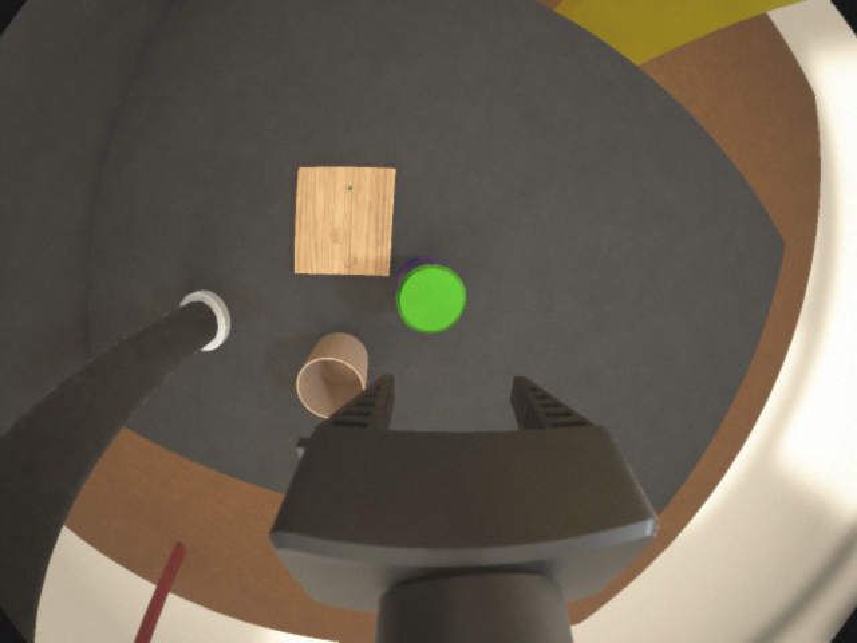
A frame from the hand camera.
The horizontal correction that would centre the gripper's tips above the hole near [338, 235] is 5 inches.
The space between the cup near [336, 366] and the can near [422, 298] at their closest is 3 inches.
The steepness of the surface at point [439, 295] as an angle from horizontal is 0°.
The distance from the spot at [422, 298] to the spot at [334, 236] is 6 inches.
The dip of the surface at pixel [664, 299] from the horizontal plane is 0°.
